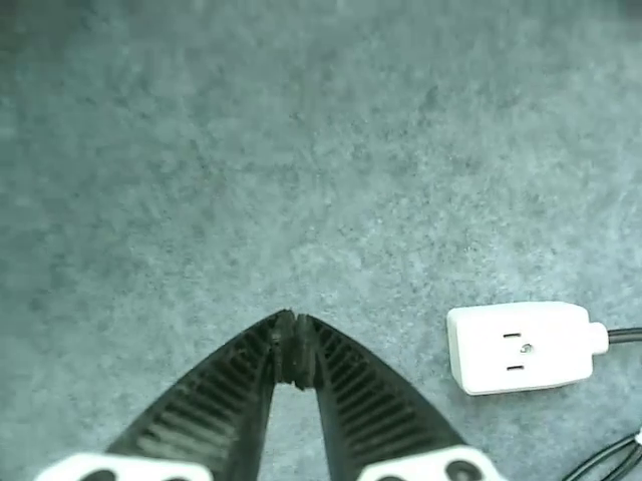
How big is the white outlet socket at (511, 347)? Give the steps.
Real size ≈ 6.0 cm
Edge pixels: (450, 353), (609, 338)
Size in pixels = √((609 - 450)² + (353 - 338)²) = 160 px
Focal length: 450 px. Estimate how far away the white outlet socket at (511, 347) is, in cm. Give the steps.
Distance from the camera = focal length · real size / size in pixels = 450 · 6.0 / 160 = 16.9 cm
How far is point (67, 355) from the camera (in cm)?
19.6
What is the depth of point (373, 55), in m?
0.187
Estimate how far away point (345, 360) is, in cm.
11.1
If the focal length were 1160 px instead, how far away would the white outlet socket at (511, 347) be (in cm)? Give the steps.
Distance from the camera = focal length · real size / size in pixels = 1160 · 6.0 / 160 = 43.5 cm
